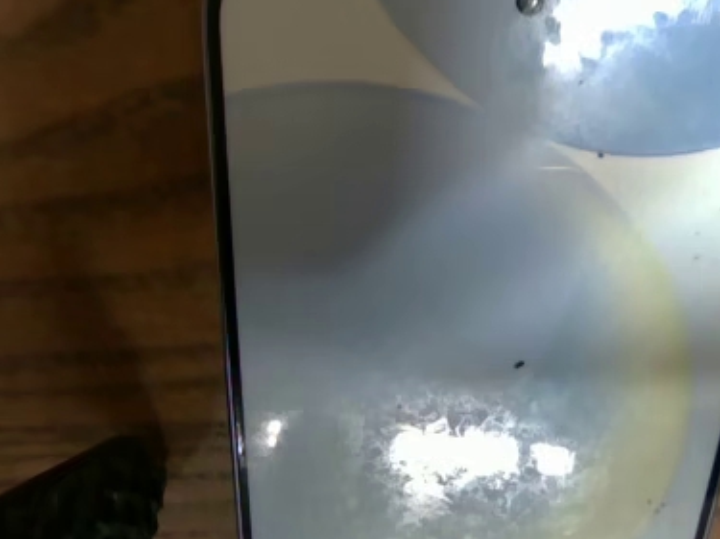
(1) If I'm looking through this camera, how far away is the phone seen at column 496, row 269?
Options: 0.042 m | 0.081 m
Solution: 0.081 m
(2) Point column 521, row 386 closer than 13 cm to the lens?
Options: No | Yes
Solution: Yes
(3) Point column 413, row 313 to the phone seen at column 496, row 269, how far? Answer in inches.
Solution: 0.5 in
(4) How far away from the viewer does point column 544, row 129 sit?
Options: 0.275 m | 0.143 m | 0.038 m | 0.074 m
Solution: 0.074 m
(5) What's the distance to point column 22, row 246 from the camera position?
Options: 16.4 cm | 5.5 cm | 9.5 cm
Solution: 9.5 cm
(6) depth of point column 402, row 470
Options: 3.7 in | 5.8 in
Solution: 3.7 in
